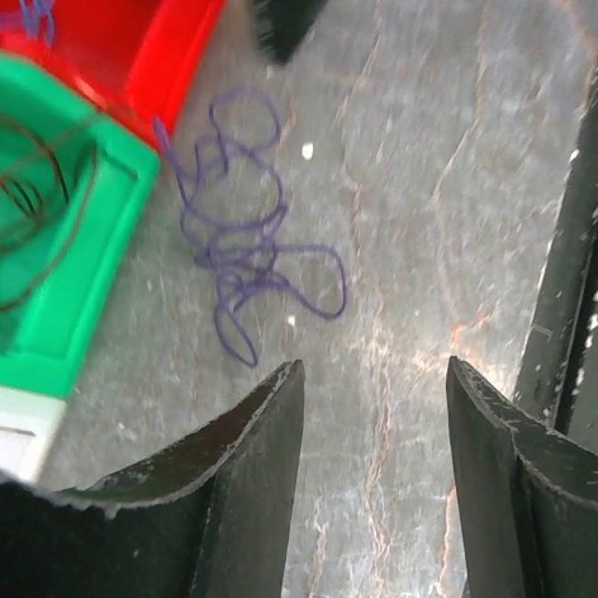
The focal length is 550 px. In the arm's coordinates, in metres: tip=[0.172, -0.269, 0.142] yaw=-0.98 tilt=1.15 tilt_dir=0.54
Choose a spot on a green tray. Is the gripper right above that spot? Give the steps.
Green tray: at (17, 349)
Spot straight below the gripper: (345, 414)
Gap right in the picture: about -0.135 m
Gap up in the picture: about 0.020 m
Picture right, in the arm's axes = (cos(yaw), sin(yaw)) = (cos(-0.98), sin(-0.98)) = (0.557, -0.830)
Picture up, in the arm's axes = (-sin(yaw), cos(yaw)) = (0.830, 0.557)
Move = gap right * picture right + gap up * picture up = -0.135 * (0.557, -0.830) + 0.020 * (0.830, 0.557) = (-0.059, 0.123) m
Goal = tip + move = (0.172, -0.269) + (-0.059, 0.123) = (0.113, -0.146) m
Length of the move = sqrt((-0.059)^2 + 0.123^2) = 0.136 m
Lined up (within 0.02 m)? 0.136 >= 0.02, so no
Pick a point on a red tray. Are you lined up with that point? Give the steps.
Red tray: at (114, 60)
Spot straight below the gripper: (345, 414)
Gap right in the picture: about -0.132 m
Gap up in the picture: about 0.189 m
Picture right, in the arm's axes = (cos(yaw), sin(yaw)) = (cos(-0.98), sin(-0.98)) = (0.557, -0.830)
Picture up, in the arm's axes = (-sin(yaw), cos(yaw)) = (0.830, 0.557)
Move = gap right * picture right + gap up * picture up = -0.132 * (0.557, -0.830) + 0.189 * (0.830, 0.557) = (0.083, 0.215) m
Goal = tip + move = (0.172, -0.269) + (0.083, 0.215) = (0.255, -0.054) m
Length of the move = sqrt(0.083^2 + 0.215^2) = 0.230 m
Lined up (within 0.02 m)? 0.230 >= 0.02, so no
